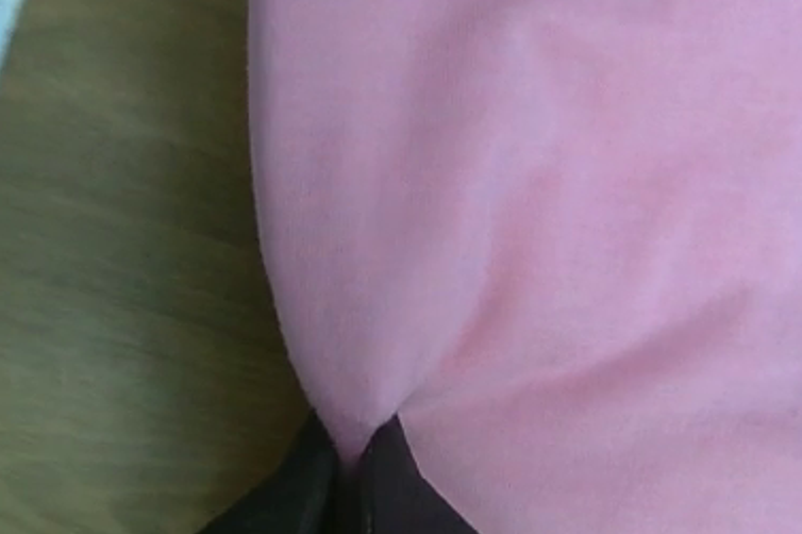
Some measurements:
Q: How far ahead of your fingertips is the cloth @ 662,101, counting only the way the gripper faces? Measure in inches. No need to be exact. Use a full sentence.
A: For the fingertips to be even with the cloth @ 662,101, the arm must advance 2 inches.
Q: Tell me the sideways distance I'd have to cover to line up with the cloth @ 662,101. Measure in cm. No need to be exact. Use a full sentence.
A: For the fingers to line up with the cloth @ 662,101, the hand should shift 6 centimetres right.
